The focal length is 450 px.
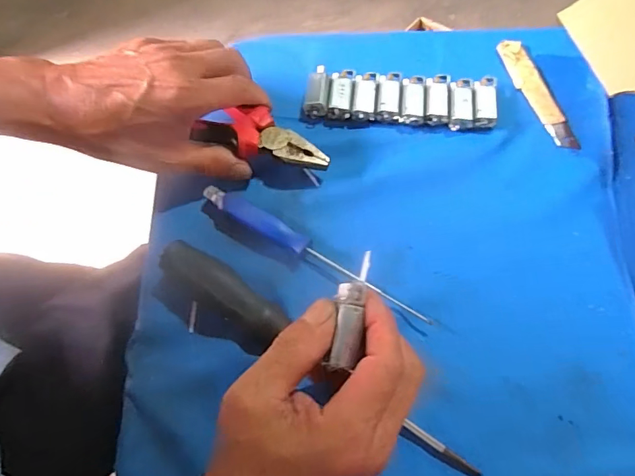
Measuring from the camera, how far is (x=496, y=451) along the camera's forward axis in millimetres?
282

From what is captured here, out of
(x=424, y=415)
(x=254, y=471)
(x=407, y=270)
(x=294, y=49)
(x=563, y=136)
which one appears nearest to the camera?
(x=254, y=471)

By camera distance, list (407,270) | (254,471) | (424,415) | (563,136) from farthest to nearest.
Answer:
1. (563,136)
2. (407,270)
3. (424,415)
4. (254,471)

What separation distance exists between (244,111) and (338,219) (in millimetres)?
110

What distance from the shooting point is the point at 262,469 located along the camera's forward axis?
212mm

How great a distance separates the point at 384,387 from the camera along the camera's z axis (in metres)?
0.211

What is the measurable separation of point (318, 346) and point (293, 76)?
25.9 cm

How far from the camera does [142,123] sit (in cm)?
30.7

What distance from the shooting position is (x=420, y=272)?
331 mm

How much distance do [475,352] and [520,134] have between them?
18.9 centimetres

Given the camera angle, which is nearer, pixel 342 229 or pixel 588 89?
pixel 342 229

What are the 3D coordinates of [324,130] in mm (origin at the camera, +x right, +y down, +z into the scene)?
(7, -91, 379)

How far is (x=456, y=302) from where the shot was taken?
1.055ft

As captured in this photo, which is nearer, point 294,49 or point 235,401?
point 235,401

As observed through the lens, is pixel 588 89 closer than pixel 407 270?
No

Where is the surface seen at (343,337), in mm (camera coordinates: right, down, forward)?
(14, 52, 233)

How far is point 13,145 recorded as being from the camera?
25.72 inches

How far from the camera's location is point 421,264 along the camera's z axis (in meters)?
0.333

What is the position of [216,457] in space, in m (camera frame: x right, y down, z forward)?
(-0.050, 0.109, 0.225)

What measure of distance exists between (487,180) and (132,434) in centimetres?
31.4

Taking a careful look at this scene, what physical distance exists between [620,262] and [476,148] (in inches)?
5.50

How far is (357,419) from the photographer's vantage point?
0.673 feet

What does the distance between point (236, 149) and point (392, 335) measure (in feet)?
0.654
